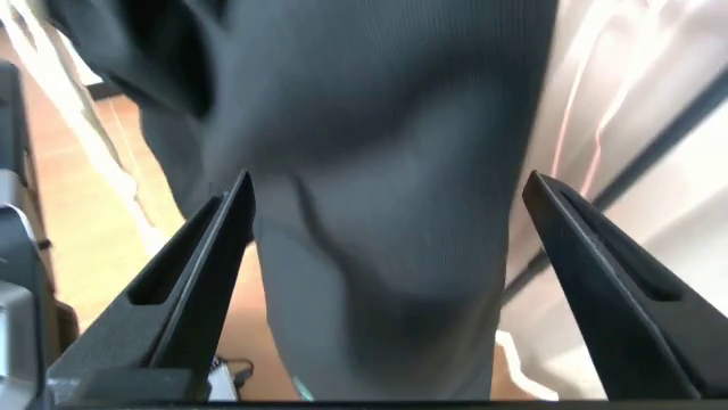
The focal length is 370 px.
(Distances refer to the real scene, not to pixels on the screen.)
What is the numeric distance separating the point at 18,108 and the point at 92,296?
909mm

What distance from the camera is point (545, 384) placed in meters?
1.126

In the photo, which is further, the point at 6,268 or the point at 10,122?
the point at 10,122

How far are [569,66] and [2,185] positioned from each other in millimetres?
852

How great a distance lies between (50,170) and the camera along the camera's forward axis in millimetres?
1387

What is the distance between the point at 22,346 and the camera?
0.292 metres

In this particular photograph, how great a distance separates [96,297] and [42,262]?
3.165 ft

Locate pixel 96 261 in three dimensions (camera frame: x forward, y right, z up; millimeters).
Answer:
(1201, -889, -177)

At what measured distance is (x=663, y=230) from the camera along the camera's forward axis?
0.660 m

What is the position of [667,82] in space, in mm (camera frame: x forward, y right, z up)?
(563, 472, 195)

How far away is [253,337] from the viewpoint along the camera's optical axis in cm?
115.5

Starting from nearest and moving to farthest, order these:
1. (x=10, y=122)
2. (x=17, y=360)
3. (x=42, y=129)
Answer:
(x=17, y=360), (x=10, y=122), (x=42, y=129)

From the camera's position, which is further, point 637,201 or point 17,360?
point 637,201

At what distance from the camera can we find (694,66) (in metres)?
0.527

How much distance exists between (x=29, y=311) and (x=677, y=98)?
85.4cm

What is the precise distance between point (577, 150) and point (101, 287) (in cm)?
138.4

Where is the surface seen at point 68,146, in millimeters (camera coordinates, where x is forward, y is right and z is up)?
(1466, -1200, 251)

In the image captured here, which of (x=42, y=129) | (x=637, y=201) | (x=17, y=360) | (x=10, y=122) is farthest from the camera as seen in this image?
(x=42, y=129)

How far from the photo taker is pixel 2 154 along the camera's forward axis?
15.08 inches

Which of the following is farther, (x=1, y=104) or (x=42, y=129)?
(x=42, y=129)

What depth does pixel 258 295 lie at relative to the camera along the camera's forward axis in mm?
1231

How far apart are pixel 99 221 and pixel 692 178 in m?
1.634

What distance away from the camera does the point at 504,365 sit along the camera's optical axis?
3.936 ft
